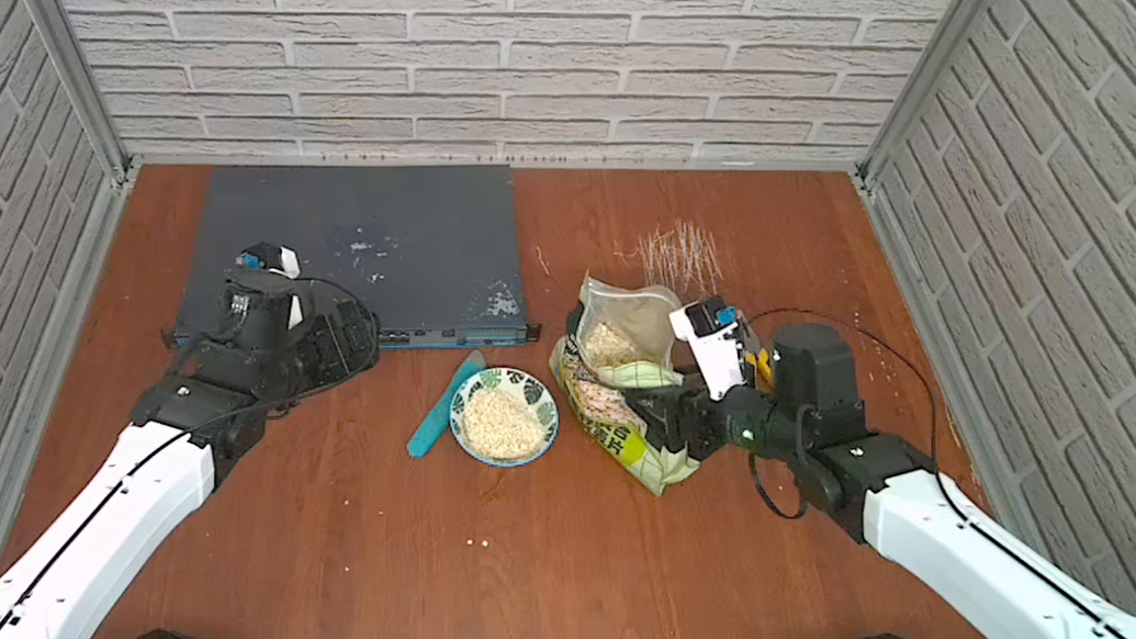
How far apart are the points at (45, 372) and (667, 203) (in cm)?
90.0
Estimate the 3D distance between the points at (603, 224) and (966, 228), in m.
0.476
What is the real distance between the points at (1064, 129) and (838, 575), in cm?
55.2
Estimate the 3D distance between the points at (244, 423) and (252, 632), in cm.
35.1
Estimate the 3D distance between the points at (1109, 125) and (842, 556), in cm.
52.8
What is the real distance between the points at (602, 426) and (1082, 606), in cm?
47.7
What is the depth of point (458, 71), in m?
1.148
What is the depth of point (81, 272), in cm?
115.3
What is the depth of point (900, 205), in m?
1.216
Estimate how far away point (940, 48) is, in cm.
107.6
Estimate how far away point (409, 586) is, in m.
0.849
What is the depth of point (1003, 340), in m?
0.983
